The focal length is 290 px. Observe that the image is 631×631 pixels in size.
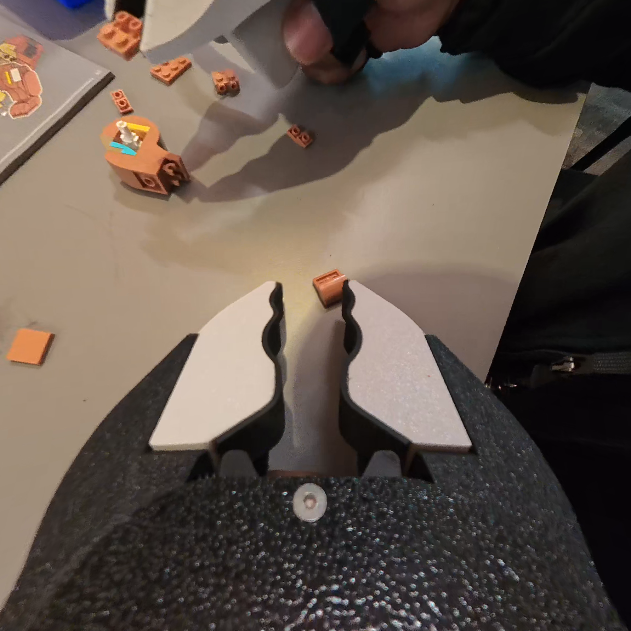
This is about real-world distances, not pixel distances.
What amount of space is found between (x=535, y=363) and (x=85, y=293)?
0.238 metres

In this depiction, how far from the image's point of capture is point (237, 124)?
188 millimetres

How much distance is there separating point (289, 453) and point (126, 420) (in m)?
0.091

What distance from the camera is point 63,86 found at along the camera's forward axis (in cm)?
18.3

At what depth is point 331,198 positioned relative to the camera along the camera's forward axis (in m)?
0.178

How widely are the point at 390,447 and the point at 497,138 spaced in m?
0.233

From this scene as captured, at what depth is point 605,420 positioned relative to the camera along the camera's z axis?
0.112 m

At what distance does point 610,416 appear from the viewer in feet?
0.364

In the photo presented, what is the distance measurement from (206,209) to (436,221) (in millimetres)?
143

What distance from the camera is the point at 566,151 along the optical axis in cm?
19.9

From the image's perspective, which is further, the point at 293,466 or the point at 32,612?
the point at 293,466

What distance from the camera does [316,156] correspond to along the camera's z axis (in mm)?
186

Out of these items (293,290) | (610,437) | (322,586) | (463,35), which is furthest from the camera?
(463,35)

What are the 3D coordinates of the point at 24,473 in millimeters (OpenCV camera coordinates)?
(-133, 72, 132)

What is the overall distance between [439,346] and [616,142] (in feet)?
3.076

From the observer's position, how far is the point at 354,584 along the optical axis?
0.042 m

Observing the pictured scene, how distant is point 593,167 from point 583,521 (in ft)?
4.704

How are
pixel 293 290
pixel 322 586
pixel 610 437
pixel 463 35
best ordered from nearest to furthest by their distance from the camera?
pixel 322 586, pixel 610 437, pixel 293 290, pixel 463 35

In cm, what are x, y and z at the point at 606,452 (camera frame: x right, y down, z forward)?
(11.1, 5.2, 11.1)

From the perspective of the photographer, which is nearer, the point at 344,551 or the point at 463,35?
the point at 344,551

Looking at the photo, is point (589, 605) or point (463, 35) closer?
point (589, 605)

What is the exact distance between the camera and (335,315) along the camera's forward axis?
0.160 metres

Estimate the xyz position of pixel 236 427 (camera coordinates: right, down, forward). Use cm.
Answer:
(-1.8, 2.5, 6.6)
